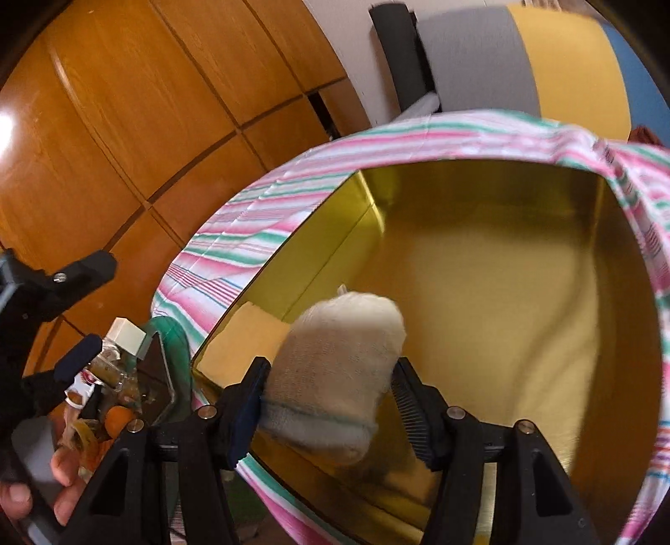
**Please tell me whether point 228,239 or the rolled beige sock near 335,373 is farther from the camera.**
point 228,239

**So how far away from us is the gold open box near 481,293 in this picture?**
approximately 16.2 cm

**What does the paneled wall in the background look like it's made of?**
It looks like it's made of polished wood.

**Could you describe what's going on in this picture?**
A black gripper is holding a soft, pale bundle over a shiny gold container on a table with a striped cloth. A second black device and someone's fingers are at the left, near a cluster of small items. Wood paneling and a chair with colored stripes are in the background.

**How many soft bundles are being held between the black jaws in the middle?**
Just one

